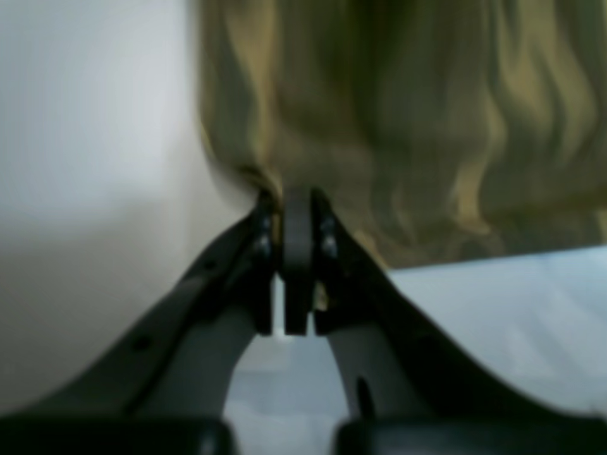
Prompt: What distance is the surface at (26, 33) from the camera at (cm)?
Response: 12.6 centimetres

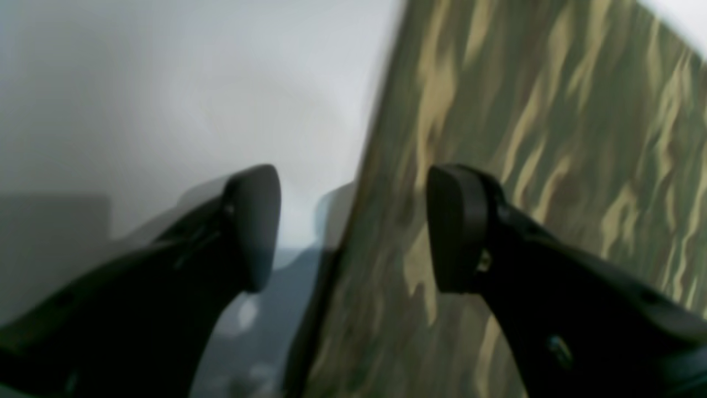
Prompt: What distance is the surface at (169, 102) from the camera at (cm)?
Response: 11.2 centimetres

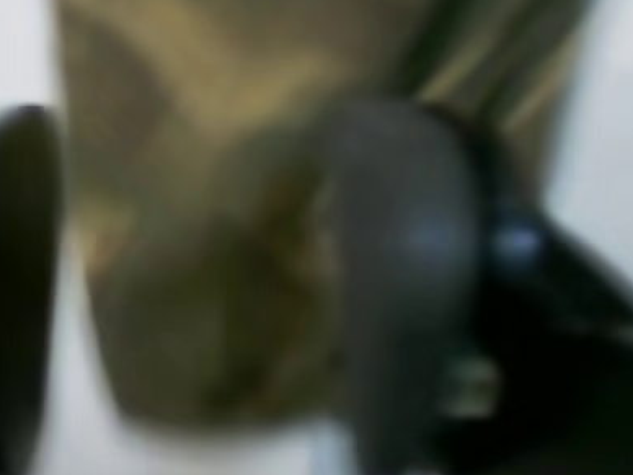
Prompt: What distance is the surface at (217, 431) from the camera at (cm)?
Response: 22.2 centimetres

